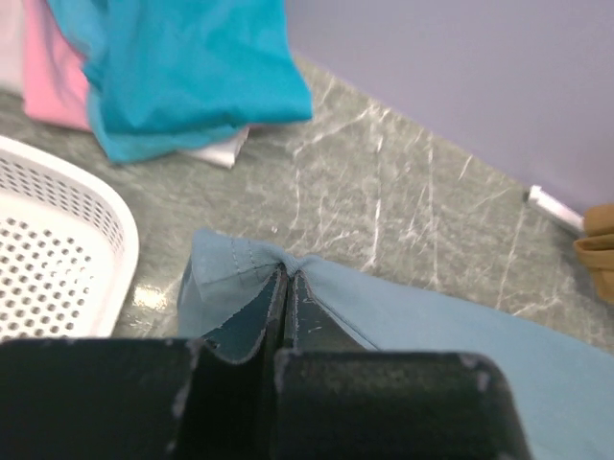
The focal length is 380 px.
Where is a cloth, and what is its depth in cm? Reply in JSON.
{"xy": [184, 72], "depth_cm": 36.5}
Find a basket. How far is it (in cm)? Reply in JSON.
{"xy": [69, 235], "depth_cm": 37.3}
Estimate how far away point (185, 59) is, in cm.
36.6
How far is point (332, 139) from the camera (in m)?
0.544
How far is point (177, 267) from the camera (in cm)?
41.2
